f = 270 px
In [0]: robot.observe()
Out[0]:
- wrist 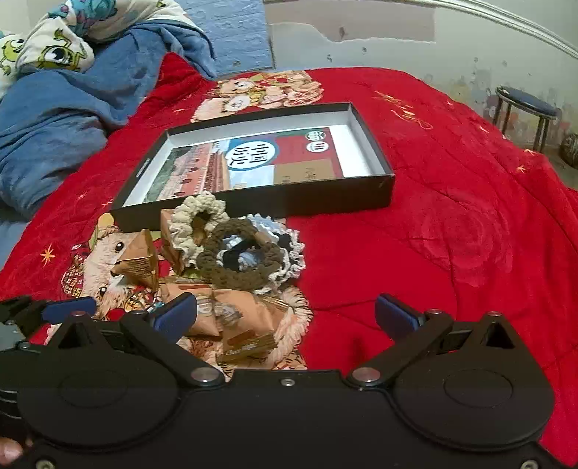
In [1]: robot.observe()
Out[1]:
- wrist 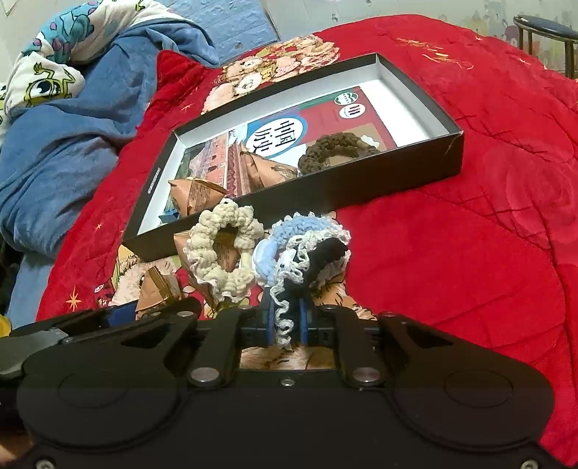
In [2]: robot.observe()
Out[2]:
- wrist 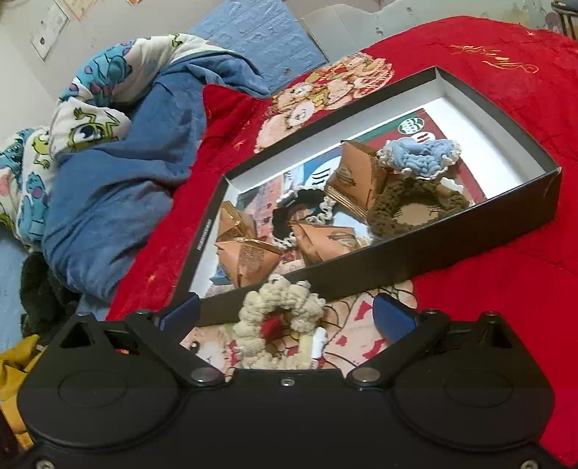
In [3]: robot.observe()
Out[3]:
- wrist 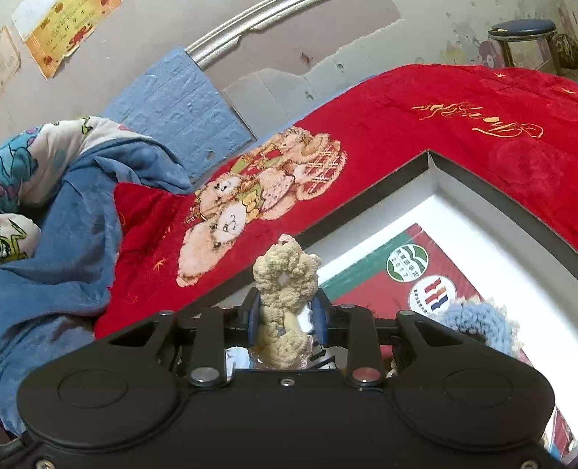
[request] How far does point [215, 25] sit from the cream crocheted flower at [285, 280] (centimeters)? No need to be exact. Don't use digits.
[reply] Eighty-eight centimetres.
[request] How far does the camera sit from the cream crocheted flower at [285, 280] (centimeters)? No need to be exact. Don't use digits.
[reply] Fourteen centimetres.
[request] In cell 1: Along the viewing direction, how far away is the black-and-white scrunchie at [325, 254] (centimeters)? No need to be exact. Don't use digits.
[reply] Thirteen centimetres.
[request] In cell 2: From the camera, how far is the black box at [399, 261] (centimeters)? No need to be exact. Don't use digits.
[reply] Fifteen centimetres.
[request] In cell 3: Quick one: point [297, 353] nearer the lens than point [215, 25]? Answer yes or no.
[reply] Yes.
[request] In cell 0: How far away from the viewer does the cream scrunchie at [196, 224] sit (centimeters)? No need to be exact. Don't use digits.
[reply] Twenty-six centimetres.
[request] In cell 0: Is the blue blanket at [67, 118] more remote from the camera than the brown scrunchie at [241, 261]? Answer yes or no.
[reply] Yes.
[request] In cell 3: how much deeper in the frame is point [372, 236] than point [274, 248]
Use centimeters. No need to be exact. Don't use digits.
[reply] Seven centimetres.
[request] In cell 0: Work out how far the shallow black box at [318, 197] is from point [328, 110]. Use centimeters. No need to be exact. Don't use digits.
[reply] Twenty-two centimetres.
